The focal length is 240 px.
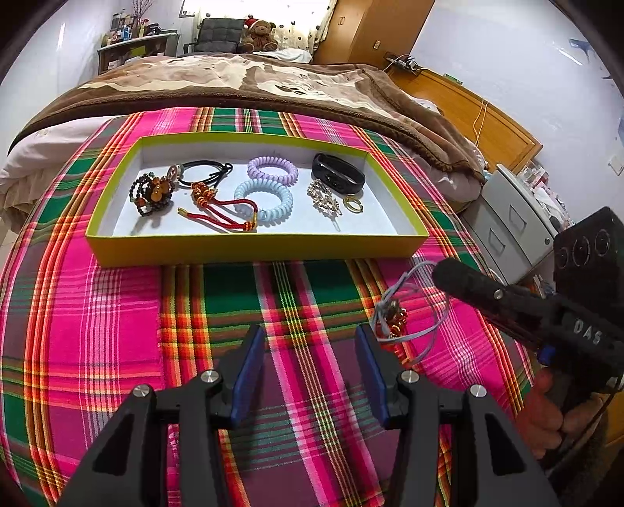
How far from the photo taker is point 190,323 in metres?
0.133

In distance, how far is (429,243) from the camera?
25.6cm

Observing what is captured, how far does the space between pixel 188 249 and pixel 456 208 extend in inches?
39.12

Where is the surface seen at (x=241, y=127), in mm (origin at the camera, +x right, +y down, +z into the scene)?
(-97, -207, 299)

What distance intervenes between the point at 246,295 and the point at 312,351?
0.057m

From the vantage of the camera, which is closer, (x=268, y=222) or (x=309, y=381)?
(x=309, y=381)

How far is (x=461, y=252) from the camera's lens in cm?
27.1

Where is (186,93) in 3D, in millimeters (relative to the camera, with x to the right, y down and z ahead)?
(-273, -394, 377)

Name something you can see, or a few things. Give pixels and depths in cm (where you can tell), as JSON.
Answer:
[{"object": "tray", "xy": [250, 246], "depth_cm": 15.2}, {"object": "plaid blanket", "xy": [98, 312]}]

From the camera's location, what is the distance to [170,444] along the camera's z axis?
0.287ft

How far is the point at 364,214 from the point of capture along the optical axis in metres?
0.244

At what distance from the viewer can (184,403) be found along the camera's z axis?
0.201 feet

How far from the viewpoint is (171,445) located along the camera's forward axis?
0.286 feet

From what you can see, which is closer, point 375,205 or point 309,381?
point 309,381

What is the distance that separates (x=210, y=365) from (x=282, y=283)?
76 millimetres

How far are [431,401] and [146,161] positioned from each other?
0.303 meters

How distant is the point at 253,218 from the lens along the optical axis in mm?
182

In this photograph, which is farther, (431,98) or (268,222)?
(431,98)
